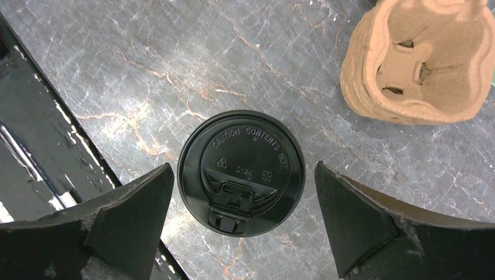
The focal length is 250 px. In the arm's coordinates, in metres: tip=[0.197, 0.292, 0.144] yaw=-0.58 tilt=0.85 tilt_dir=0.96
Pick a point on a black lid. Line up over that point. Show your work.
Black lid: pixel (241, 169)
Going straight down, the gripper lands at: (243, 165)
Error right in the image ~ -0.001 m
Error up in the image ~ -0.003 m
Image right, in the arm's axes = (cos(yaw), sin(yaw)) = (cos(-0.58), sin(-0.58)) = (0.836, -0.548)
Image up, in the arm's axes = (-sin(yaw), cos(yaw)) = (0.548, 0.836)
Move = error right * image right + error up * image up = -0.001 * (0.836, -0.548) + (-0.003) * (0.548, 0.836) = (-0.002, -0.002) m
Goal = tip + move = (0.197, 0.292) + (-0.002, -0.002) = (0.195, 0.290) m
Length of the move = sqrt((-0.002)**2 + (-0.002)**2) = 0.003 m
Lined up to begin with (within 0.02 m)? 0.003 < 0.02, so yes
